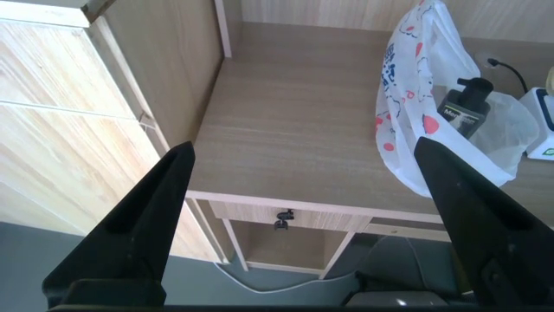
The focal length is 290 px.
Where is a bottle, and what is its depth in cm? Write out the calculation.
Pixel: (464, 108)
Edges: (452, 90), (486, 116)
Span in the image = sqrt((486 - 452)^2 + (116 - 90)^2) = 43 px
Actual span: about 5.7 cm
Distance = focal length * actual span / span in the image = 290 * 5.7 / 43 = 38.4 cm
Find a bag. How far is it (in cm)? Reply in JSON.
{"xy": [428, 60], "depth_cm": 42.1}
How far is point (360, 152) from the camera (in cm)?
48.1
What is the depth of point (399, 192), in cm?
43.8
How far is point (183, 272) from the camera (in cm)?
103.5
